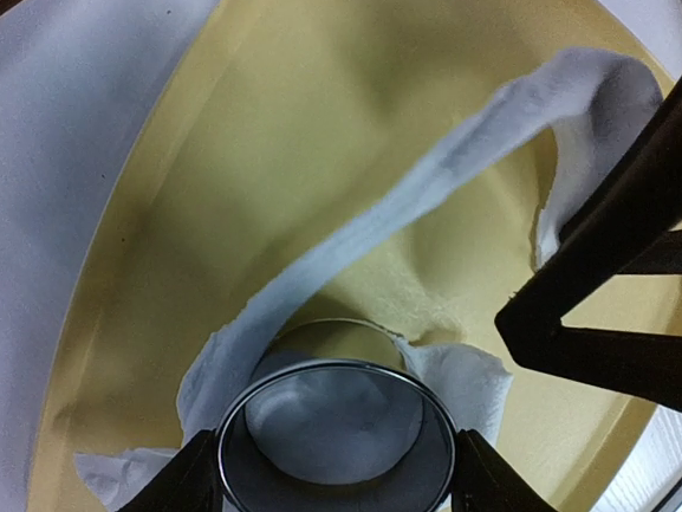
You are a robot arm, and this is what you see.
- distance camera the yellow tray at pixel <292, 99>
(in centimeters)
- Roughly 11.1 cm.
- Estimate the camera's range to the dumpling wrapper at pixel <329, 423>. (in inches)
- Looks like 4.4 in.
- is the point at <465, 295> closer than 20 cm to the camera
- yes
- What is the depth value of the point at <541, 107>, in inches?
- Estimated at 4.0 in.
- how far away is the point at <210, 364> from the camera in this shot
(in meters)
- Roughly 0.107 m.
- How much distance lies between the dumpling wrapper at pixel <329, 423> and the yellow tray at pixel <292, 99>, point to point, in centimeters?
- I get 9.5 cm.
